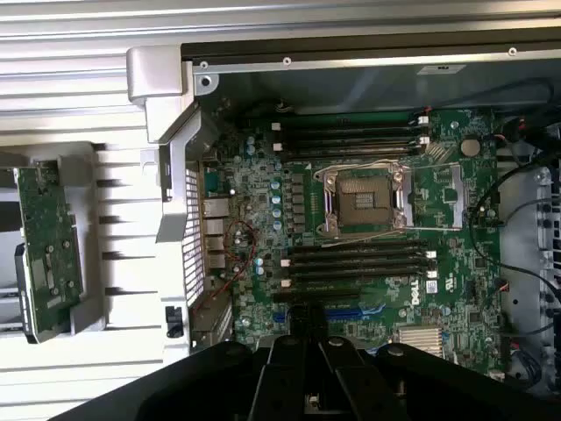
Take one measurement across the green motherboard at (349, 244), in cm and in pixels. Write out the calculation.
Real size ≈ 25.5 cm
Edges: (227, 249), (470, 241)
Size in pixels = sqrt((470 - 227)^2 + (249 - 241)^2) = 243 px
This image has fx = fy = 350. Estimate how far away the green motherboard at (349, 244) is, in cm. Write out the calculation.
Depth = focal length * real size / size in pixels = 350 * 25.5 / 243 = 36.7 cm
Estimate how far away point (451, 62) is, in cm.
22.2
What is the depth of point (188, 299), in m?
0.222
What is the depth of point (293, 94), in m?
0.284
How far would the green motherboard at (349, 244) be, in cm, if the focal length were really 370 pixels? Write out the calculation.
Depth = focal length * real size / size in pixels = 370 * 25.5 / 243 = 38.8 cm
